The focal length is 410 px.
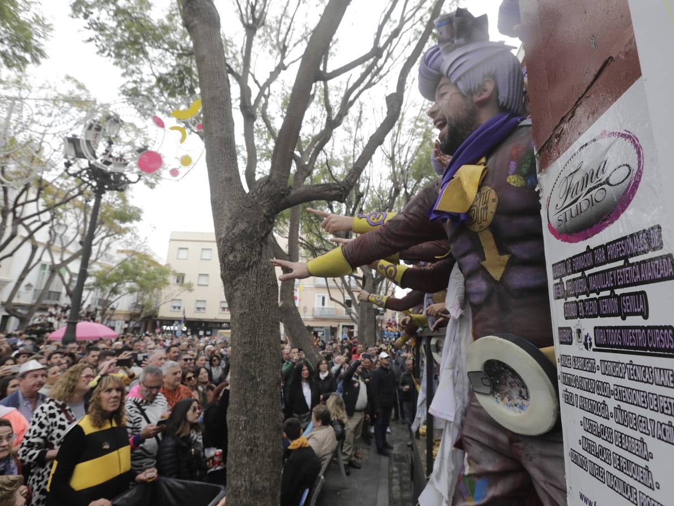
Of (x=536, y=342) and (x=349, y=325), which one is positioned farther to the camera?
(x=349, y=325)

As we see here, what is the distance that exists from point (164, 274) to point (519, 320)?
125 feet

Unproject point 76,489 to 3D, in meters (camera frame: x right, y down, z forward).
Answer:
(-1.95, 1.77, 3.09)

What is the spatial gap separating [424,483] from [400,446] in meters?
5.87

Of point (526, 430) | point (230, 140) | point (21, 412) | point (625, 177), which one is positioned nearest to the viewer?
point (625, 177)

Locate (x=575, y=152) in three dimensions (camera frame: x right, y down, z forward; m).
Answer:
(0.58, -0.25, 1.00)

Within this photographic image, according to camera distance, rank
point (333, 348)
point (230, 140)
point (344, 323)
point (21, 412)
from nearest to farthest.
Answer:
1. point (230, 140)
2. point (21, 412)
3. point (333, 348)
4. point (344, 323)

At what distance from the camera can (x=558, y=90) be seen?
1120mm

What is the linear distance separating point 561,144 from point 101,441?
383 cm

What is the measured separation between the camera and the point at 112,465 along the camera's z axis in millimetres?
3355

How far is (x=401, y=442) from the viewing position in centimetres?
999

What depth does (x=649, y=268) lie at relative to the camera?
717 millimetres

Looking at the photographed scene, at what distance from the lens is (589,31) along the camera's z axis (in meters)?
0.96

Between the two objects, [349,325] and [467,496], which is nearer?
[467,496]

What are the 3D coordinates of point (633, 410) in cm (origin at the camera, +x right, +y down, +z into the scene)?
(56, 30, 77)

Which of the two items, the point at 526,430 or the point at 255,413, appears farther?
the point at 255,413

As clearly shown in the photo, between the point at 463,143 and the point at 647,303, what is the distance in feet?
3.99

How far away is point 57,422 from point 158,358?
2223 mm

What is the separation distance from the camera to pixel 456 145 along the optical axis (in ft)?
6.33

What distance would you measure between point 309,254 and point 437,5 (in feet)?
60.4

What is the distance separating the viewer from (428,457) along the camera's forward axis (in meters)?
4.05

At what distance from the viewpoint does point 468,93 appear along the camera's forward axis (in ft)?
6.06

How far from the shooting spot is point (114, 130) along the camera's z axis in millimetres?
7802
